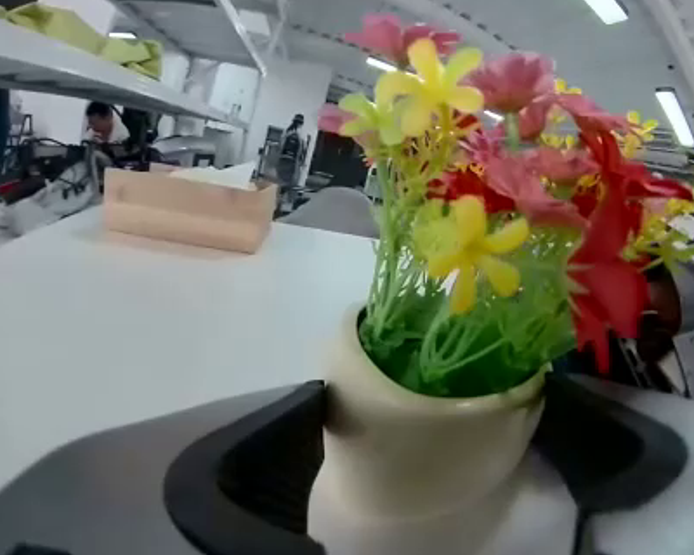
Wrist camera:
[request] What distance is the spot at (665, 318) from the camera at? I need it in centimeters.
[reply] The depth is 8.5 centimeters.
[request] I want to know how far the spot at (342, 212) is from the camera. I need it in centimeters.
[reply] Its depth is about 117.9 centimeters.
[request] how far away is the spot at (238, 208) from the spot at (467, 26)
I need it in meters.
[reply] Estimated: 3.348 meters.
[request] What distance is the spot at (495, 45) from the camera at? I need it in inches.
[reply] 79.1 inches.
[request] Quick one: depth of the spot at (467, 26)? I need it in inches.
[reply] Close to 75.3 inches.
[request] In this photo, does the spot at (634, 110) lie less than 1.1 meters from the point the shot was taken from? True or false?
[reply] false
